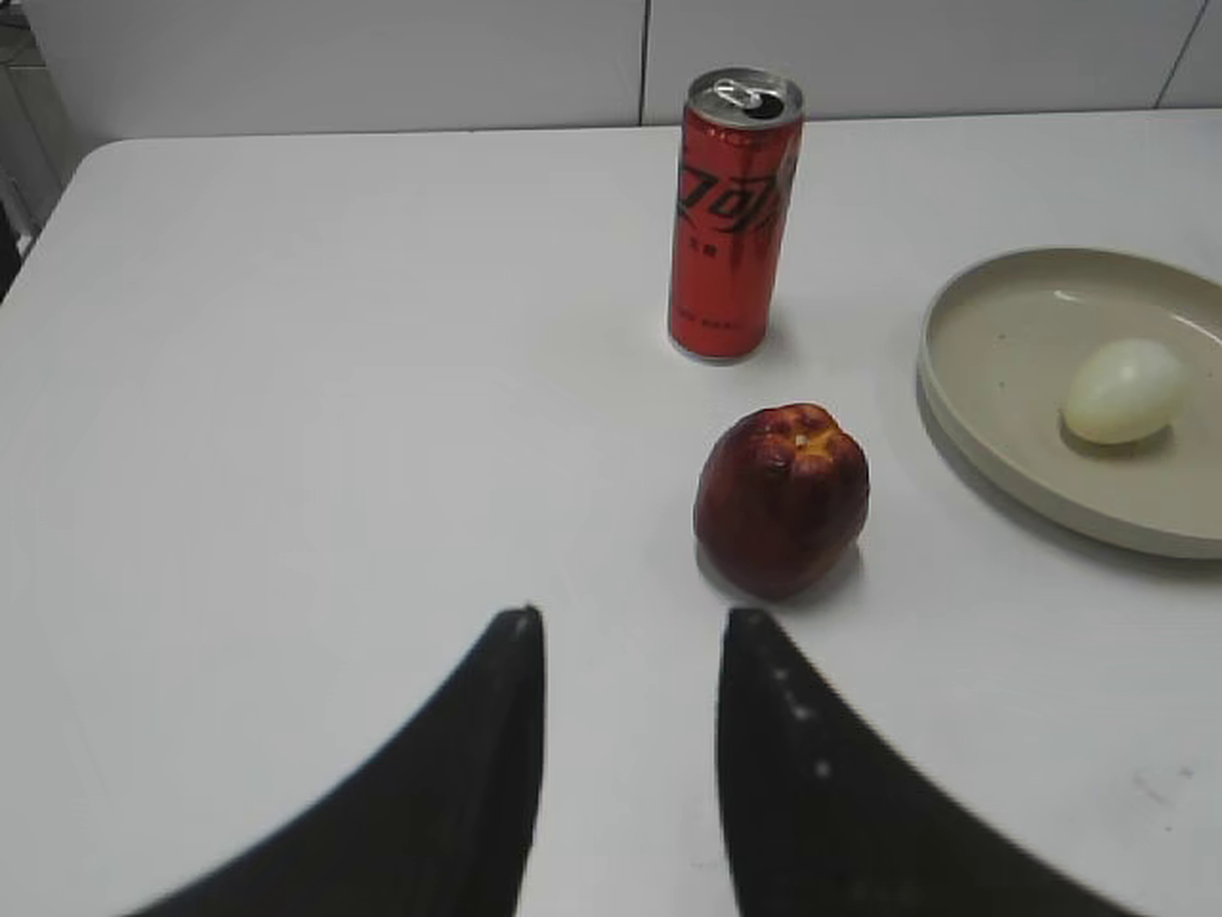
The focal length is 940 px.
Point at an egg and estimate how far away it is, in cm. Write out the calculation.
Location: (1121, 390)
Endpoints: (1117, 446), (1132, 338)
Span in the image = sqrt((1132 - 1117)**2 + (446 - 338)**2) = 109 px
True span ~ 4.9 cm
Depth = focal length * true span / span in the image = 940 * 4.9 / 109 = 42.3 cm
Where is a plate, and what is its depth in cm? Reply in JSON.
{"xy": [976, 411], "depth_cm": 44.6}
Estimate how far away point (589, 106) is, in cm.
64.8
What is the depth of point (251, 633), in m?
0.37
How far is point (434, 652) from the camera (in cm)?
36.3
